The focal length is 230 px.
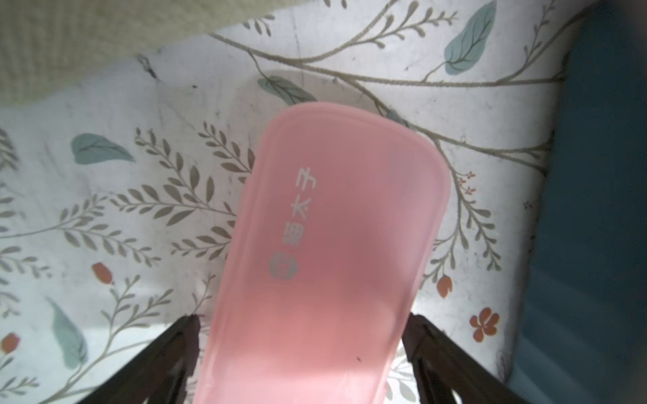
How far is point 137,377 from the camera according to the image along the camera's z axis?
6.9cm

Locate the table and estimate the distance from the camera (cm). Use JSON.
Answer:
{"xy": [105, 115], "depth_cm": 8.4}

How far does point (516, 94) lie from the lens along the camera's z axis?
0.312ft

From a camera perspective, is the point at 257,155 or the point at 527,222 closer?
the point at 257,155

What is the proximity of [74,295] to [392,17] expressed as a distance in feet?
0.543

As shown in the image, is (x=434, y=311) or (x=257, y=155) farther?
(x=434, y=311)

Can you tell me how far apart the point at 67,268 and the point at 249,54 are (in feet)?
0.356

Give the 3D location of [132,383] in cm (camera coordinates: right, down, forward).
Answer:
(-5.2, 5.1, 6.7)

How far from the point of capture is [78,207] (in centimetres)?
8.8

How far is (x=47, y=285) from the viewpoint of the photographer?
3.63 inches

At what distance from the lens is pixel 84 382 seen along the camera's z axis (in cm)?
10.0

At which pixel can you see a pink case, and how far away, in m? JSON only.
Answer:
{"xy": [326, 252], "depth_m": 0.086}

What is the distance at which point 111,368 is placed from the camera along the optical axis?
99 mm

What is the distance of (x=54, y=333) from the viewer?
9.5cm

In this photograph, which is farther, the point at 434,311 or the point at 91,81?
the point at 434,311

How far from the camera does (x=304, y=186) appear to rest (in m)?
0.083

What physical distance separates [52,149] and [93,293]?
55mm

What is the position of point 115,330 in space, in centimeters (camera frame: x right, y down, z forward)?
(-8.2, 5.2, 9.7)

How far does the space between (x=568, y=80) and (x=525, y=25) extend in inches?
1.05
